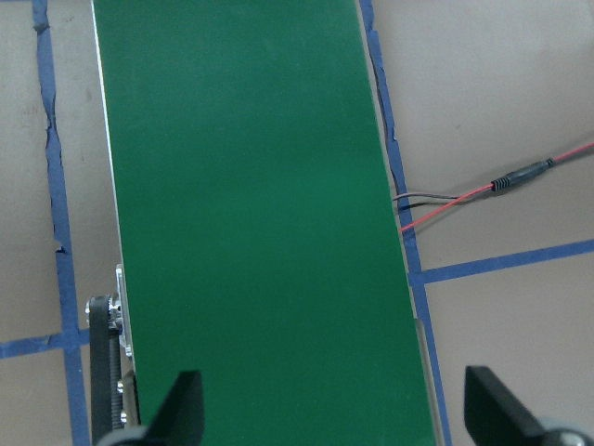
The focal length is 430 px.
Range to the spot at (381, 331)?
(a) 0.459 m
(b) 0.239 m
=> (b)
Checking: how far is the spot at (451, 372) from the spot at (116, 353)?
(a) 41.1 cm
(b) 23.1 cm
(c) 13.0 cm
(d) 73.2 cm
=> (b)
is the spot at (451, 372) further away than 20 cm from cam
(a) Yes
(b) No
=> (a)
